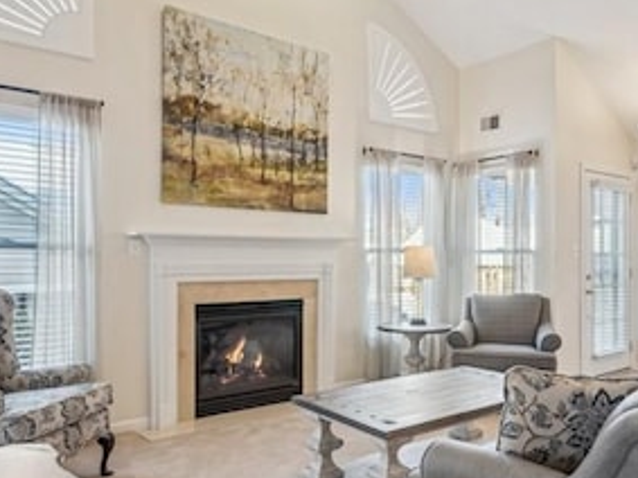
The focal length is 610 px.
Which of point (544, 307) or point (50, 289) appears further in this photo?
point (544, 307)

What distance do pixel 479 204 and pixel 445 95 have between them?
1.21 meters

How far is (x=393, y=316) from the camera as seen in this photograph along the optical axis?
5.83m

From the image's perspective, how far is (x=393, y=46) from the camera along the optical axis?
19.8 ft

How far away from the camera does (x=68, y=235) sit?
14.1ft

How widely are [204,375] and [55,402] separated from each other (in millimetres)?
1596

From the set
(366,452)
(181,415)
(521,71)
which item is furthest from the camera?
(521,71)

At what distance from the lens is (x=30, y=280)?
419 cm

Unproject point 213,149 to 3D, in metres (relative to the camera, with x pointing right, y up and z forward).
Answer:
(-0.80, 0.70, 4.93)

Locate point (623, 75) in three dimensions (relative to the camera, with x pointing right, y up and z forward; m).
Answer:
(2.92, 1.56, 5.53)

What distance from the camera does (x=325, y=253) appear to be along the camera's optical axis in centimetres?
540

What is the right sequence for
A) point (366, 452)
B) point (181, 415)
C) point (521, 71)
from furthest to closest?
point (521, 71) → point (181, 415) → point (366, 452)

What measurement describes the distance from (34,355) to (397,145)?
3604mm

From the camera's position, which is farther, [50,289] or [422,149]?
[422,149]

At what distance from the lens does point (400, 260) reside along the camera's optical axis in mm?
5853

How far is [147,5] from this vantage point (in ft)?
15.5

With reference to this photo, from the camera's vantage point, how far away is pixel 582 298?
563 cm

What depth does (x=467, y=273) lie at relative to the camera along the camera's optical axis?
615 cm

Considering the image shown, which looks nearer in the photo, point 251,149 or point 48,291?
point 48,291

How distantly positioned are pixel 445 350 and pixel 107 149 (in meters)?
3.57

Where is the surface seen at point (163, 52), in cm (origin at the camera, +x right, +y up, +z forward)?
(-113, 139, 473)

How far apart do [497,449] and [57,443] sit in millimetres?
2385

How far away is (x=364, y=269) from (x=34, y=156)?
2832 millimetres
